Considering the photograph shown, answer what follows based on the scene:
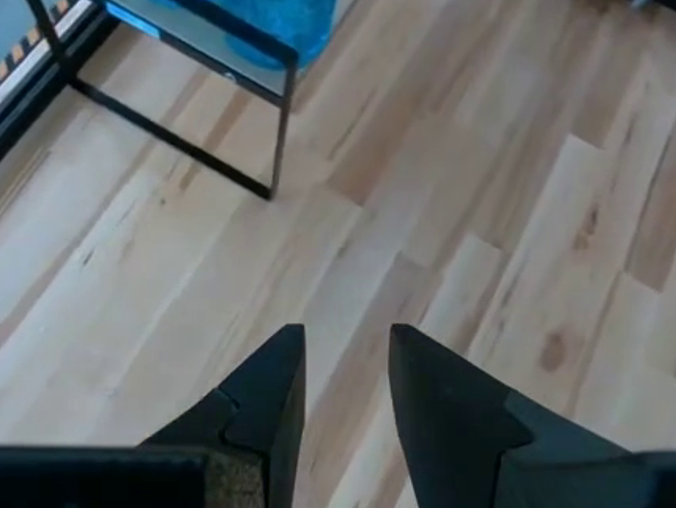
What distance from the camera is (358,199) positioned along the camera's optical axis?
442mm

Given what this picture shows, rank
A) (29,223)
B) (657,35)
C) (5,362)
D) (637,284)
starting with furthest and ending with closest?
(657,35), (637,284), (29,223), (5,362)

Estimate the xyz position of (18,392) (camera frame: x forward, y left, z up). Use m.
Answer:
(0.355, 0.233, -0.100)

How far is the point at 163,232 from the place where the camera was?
40.5 cm

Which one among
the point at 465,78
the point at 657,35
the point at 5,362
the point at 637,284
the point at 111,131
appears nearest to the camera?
the point at 5,362

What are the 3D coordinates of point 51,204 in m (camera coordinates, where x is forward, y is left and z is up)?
(0.396, 0.231, 0.040)

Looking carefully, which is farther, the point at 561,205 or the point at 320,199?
the point at 561,205

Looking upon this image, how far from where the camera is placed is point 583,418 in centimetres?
42.0

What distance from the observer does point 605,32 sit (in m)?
0.54

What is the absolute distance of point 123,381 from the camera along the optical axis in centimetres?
37.0

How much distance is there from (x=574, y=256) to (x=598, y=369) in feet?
0.32

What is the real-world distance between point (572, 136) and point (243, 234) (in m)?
0.32

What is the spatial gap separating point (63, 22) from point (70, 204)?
16.0cm

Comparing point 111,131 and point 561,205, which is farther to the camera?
point 561,205

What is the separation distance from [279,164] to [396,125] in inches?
5.79

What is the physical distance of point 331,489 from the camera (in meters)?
0.37

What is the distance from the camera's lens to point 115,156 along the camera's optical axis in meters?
0.42

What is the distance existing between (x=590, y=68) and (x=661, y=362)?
0.29 metres

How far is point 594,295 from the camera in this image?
452 millimetres

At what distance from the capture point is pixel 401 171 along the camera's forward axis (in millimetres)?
456

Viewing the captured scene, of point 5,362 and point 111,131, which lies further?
point 111,131

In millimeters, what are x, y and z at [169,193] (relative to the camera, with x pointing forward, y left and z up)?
(415, 140, 50)
